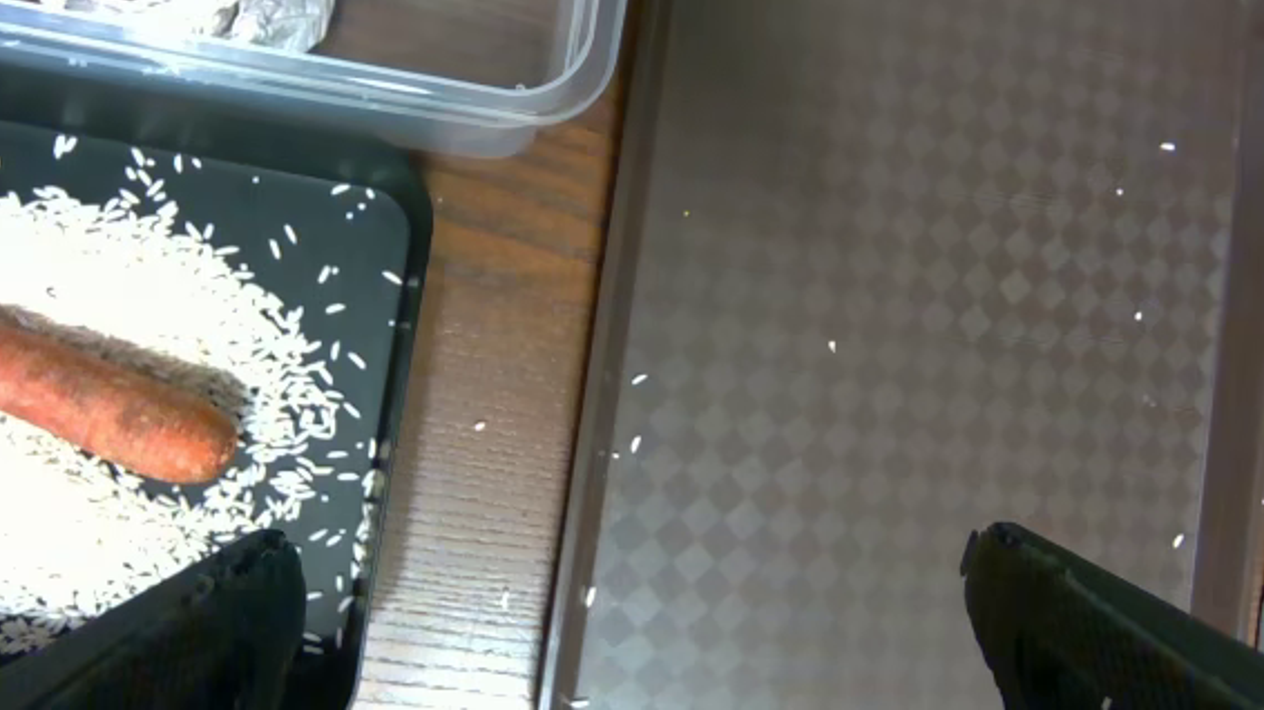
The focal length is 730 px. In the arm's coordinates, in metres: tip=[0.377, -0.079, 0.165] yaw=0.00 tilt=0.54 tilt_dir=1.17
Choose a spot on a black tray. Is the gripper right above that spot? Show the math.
Black tray: pixel (269, 175)
Going straight down, the gripper lands at: (517, 418)
Error right in the image ≈ -0.086 m
Error up in the image ≈ 0.084 m
Image right, in the arm's axes = (cos(yaw), sin(yaw)) = (cos(0.00), sin(0.00)) = (1.000, 0.000)
Image up, in the arm's axes = (-sin(yaw), cos(yaw)) = (0.000, 1.000)
Move = error right × image right + error up × image up = -0.086 × (1.000, 0.000) + 0.084 × (0.000, 1.000) = (-0.086, 0.084) m
Target = tip + move = (0.377, -0.079) + (-0.086, 0.084) = (0.291, 0.005) m
Distance to move = √((-0.086)² + 0.084²) = 0.120 m
Lined up (within 0.02 m)? 0.120 ≥ 0.02, so no
